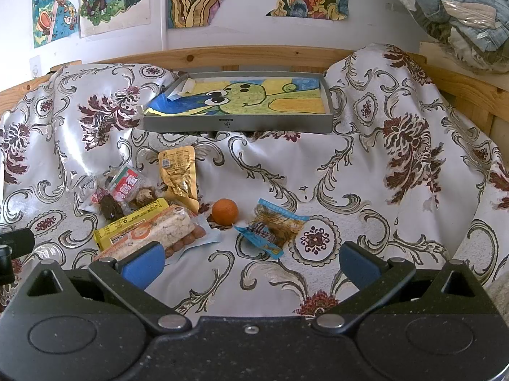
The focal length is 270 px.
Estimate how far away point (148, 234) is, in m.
0.262
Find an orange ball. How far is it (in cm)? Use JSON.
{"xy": [223, 213], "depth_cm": 34.1}
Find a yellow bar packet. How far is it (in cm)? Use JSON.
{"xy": [177, 169], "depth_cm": 38.8}
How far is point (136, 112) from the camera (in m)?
0.505
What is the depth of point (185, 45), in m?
0.693
